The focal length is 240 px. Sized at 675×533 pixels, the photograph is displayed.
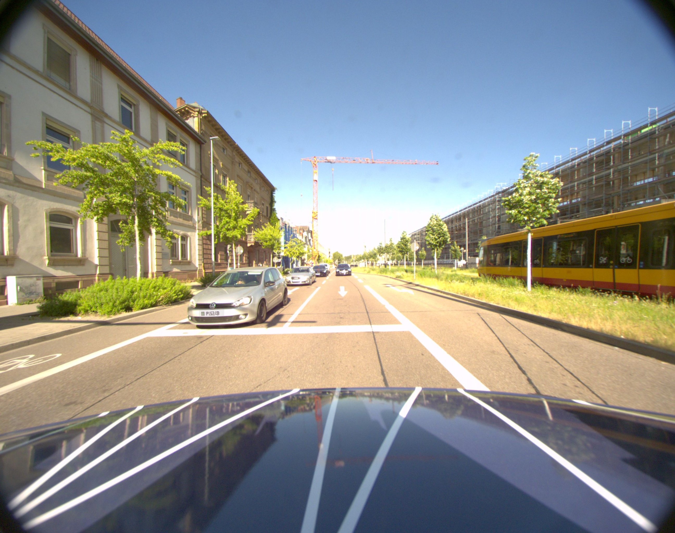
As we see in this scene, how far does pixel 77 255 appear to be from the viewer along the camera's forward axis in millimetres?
11006

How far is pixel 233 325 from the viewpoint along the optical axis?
5340mm

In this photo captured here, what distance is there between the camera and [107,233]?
1241cm

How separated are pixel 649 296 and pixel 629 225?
8.28 feet

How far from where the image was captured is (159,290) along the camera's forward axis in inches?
356

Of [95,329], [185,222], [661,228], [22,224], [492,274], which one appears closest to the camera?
[95,329]

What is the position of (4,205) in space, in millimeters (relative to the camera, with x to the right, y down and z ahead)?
(-12086, -2284, 8565)

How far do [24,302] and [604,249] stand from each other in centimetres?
2198

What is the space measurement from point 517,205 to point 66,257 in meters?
19.7

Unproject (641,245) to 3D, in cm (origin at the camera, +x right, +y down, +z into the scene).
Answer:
(1029, -81, 807)

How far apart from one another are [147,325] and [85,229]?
8.66 meters

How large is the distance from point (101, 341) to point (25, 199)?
8.75 meters

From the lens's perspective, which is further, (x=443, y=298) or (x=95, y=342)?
(x=443, y=298)

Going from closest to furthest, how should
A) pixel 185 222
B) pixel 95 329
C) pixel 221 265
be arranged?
pixel 95 329, pixel 185 222, pixel 221 265

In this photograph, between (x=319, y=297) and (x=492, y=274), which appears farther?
(x=492, y=274)

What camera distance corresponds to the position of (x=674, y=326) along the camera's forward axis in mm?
4463

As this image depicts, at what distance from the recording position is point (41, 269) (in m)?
9.64

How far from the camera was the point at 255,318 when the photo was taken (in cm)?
580

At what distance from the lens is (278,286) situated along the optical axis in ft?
26.4

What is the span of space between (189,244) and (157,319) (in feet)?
44.0

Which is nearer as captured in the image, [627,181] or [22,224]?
[22,224]

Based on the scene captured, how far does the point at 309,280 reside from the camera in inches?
661

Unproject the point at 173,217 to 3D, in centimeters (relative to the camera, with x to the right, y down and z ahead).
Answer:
(-1194, -370, 1713)
